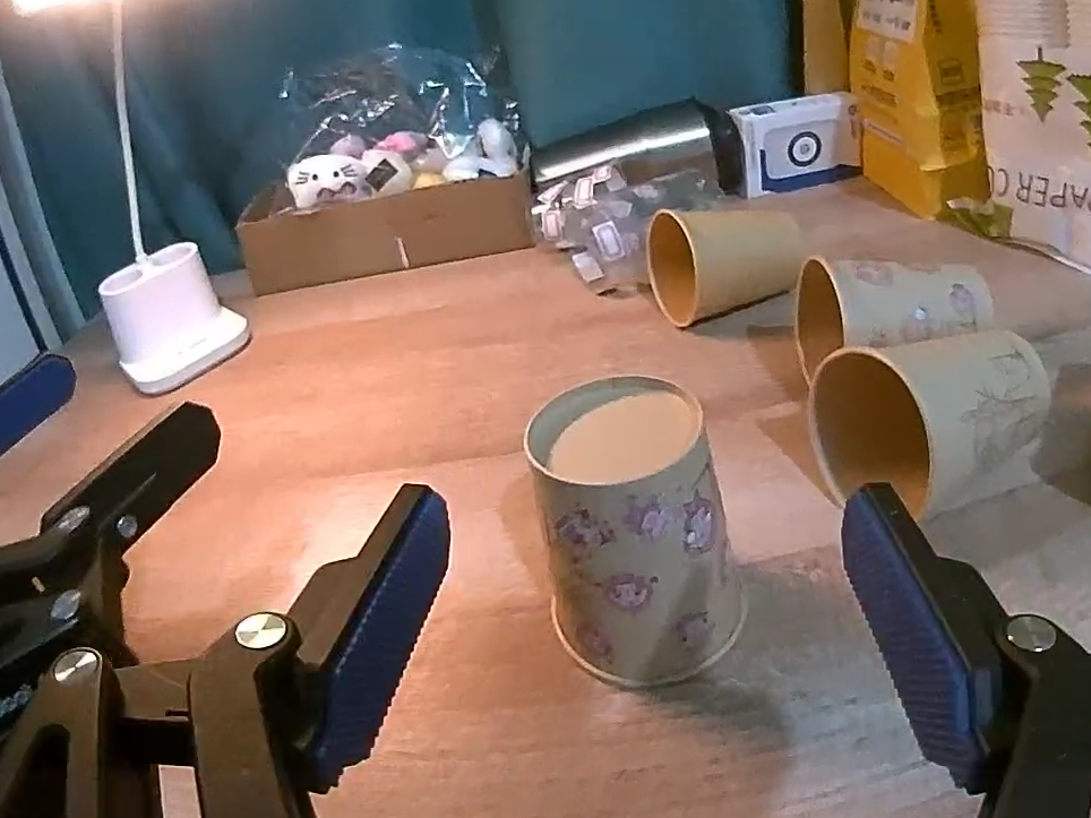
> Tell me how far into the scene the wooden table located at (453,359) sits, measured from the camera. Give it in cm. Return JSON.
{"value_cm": 41.7}
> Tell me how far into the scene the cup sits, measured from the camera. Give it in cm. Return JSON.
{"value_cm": 18.4}
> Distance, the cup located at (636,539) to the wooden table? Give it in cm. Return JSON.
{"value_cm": 26.2}
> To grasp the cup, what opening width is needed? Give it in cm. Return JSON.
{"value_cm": 5.4}
